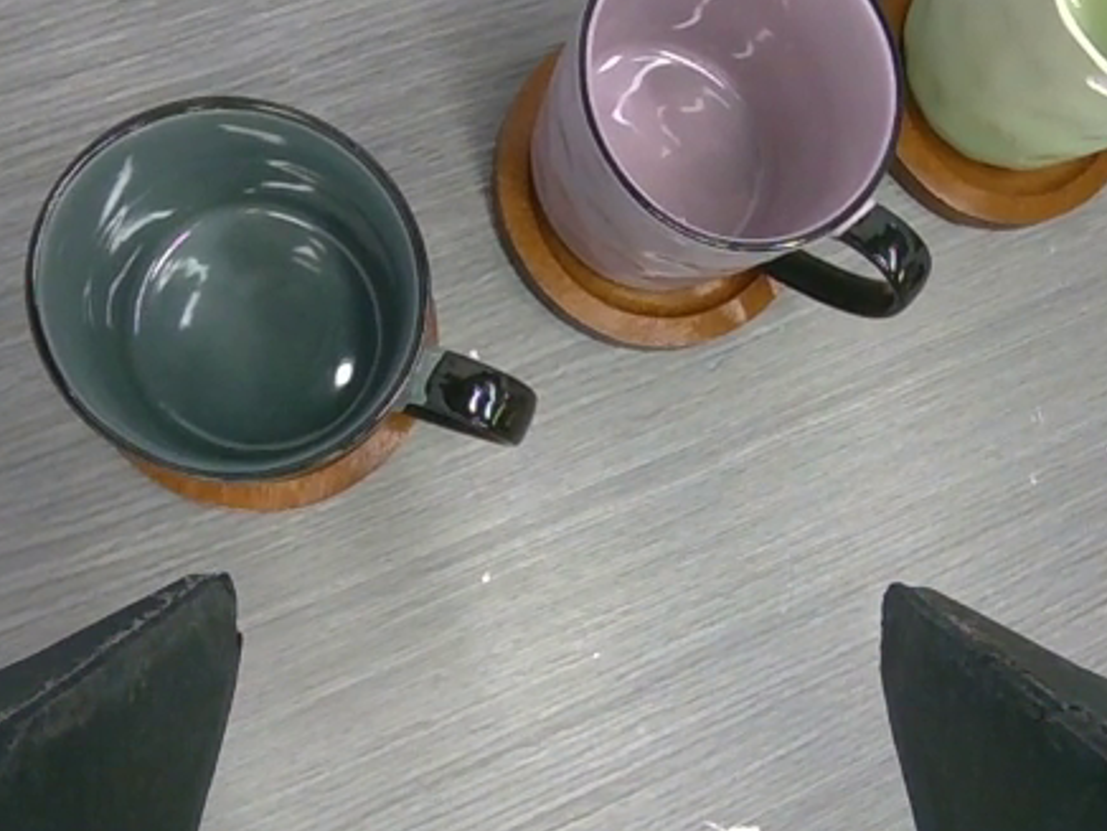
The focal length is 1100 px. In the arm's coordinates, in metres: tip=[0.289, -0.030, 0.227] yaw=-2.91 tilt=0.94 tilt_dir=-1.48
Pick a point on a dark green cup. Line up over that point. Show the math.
Dark green cup: at (227, 247)
Where the gripper would land: (436, 558)
Offset right in the image ≈ -0.064 m
Offset up in the image ≈ 0.093 m
Image right, in the arm's axes = (cos(yaw), sin(yaw)) = (cos(-2.91), sin(-2.91)) = (-0.973, -0.230)
Image up, in the arm's axes = (-sin(yaw), cos(yaw)) = (0.230, -0.973)
Move = offset right × image right + offset up × image up = -0.064 × (-0.973, -0.230) + 0.093 × (0.230, -0.973) = (0.084, -0.076) m
Target = tip + move = (0.289, -0.030) + (0.084, -0.076) = (0.373, -0.106) m
Distance to move = √(0.084² + (-0.076)²) = 0.113 m
Already lined up (within 0.02 m)? 0.113 ≥ 0.02, so no
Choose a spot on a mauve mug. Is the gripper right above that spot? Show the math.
Mauve mug: at (719, 118)
Where the gripper would land: (436, 558)
Offset right in the image ≈ 0.091 m
Offset up in the image ≈ 0.145 m
Image right, in the arm's axes = (cos(yaw), sin(yaw)) = (cos(-2.91), sin(-2.91)) = (-0.973, -0.230)
Image up, in the arm's axes = (-sin(yaw), cos(yaw)) = (0.230, -0.973)
Move = offset right × image right + offset up × image up = 0.091 × (-0.973, -0.230) + 0.145 × (0.230, -0.973) = (-0.055, -0.162) m
Target = tip + move = (0.289, -0.030) + (-0.055, -0.162) = (0.234, -0.192) m
Distance to move = √((-0.055)² + (-0.162)²) = 0.171 m
Lined up (within 0.02 m)? 0.171 ≥ 0.02, so no
